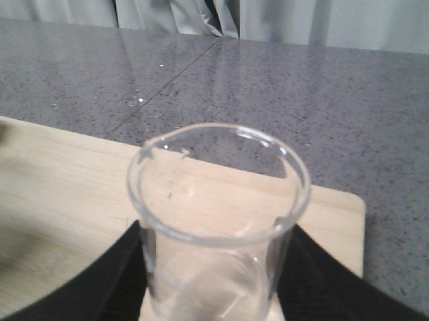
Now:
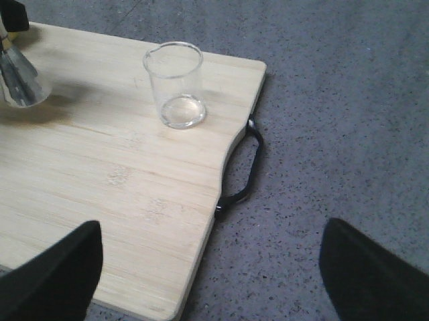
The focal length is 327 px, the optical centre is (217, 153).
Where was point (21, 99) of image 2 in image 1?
out of view
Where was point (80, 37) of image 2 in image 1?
[61, 141]
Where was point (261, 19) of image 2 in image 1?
[328, 118]
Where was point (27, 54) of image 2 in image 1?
out of view
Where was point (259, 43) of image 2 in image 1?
[332, 156]
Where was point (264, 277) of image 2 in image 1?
out of view
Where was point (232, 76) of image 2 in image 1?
[305, 223]
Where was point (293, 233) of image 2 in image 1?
out of view
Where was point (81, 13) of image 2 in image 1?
[80, 105]
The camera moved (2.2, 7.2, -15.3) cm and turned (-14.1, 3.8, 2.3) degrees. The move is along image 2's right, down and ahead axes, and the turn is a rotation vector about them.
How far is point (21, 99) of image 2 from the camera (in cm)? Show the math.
Match in image 1: out of view, so can't triangulate
Depth by eye ≈ 28.8 cm
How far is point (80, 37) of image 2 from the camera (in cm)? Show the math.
Match in image 1: (61, 141)
Lens distortion: small
Without the rotation = (61, 141) rotated by (14.1, -3.8, -2.3) degrees = (25, 63)
Disparity in x = 25 - 80 = -55 px
Pixels from centre = 25 - 217 = -192 px
Depth = (focal length × move right - pixels from centre × move ahead) / disparity = (327 × 2.2 - (-192) × (-15.3)) / (-55) = (719.4 - 2937.6) / (-55) = -2218.2 / (-55) = 40.3 cm
